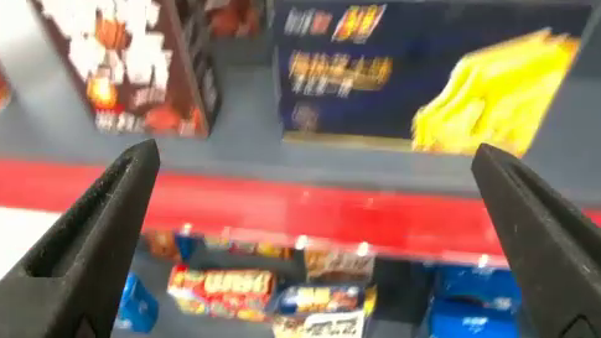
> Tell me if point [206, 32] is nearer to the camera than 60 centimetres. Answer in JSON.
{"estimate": true}
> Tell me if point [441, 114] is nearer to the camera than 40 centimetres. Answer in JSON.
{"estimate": true}
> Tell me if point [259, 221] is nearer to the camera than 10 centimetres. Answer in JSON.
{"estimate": false}
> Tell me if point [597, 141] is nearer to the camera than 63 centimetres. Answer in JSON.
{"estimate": true}
